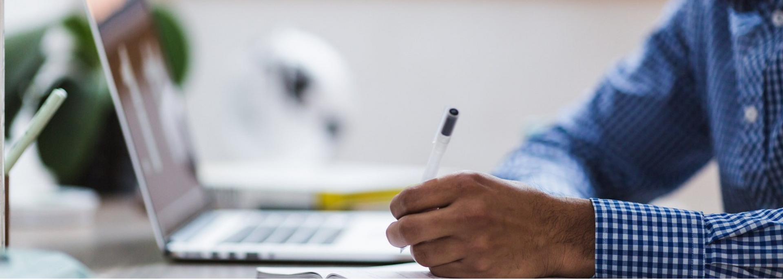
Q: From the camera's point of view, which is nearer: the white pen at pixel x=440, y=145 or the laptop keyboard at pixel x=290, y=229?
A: The white pen, it seems.
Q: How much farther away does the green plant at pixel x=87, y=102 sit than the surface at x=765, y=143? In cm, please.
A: Depth difference is 27.7 cm.
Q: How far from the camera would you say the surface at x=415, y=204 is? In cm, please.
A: The camera is 90.0 cm from the surface at x=415, y=204.
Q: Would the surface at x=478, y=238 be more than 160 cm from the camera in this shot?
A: No.
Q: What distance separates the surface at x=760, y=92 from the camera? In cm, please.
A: About 115.6 cm from the camera.
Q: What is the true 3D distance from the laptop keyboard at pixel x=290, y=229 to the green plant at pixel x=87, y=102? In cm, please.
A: About 42.3 cm, straight-line.
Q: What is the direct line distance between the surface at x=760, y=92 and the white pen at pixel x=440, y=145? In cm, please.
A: Close to 45.2 cm.
